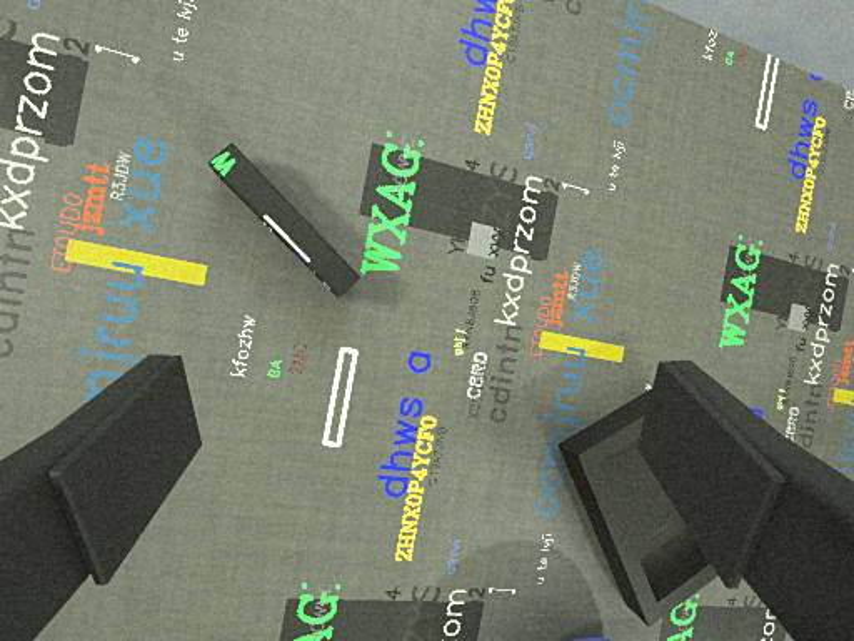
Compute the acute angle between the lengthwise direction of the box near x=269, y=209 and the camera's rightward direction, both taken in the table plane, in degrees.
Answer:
46°
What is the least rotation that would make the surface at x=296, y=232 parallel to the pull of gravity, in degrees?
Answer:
89°
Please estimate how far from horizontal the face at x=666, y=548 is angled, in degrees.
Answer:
0°
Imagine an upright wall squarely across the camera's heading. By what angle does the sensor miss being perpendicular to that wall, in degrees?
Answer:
15°
